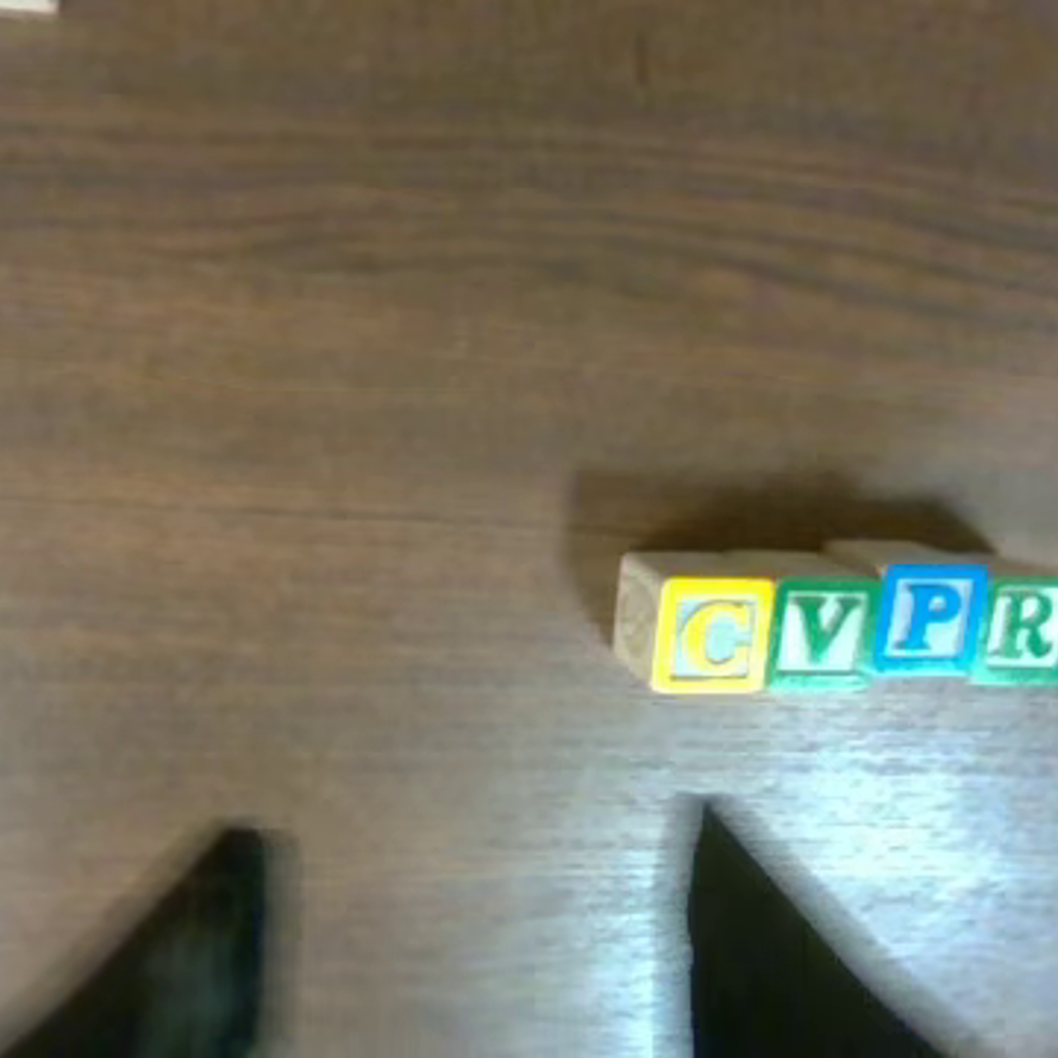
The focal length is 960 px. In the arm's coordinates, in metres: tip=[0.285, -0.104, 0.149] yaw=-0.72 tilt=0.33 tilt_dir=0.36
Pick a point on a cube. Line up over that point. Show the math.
Cube: pixel (692, 598)
Where the gripper would land: (343, 558)
Gap right in the image ~ 0.085 m
Gap up in the image ~ -0.007 m
Image right, in the arm's axes = (cos(yaw), sin(yaw)) = (cos(-0.72), sin(-0.72)) = (0.752, -0.659)
Image up, in the arm's axes = (-sin(yaw), cos(yaw)) = (0.659, 0.752)
Move = gap right * image right + gap up * image up = 0.085 * (0.752, -0.659) + (-0.007) * (0.659, 0.752) = (0.059, -0.061) m
Target = tip + move = (0.285, -0.104) + (0.059, -0.061) = (0.344, -0.165) m
Distance to move = sqrt(0.059**2 + (-0.061)**2) = 0.085 m
Lined up to begin with (within 0.02 m)? 0.085 >= 0.02, so no
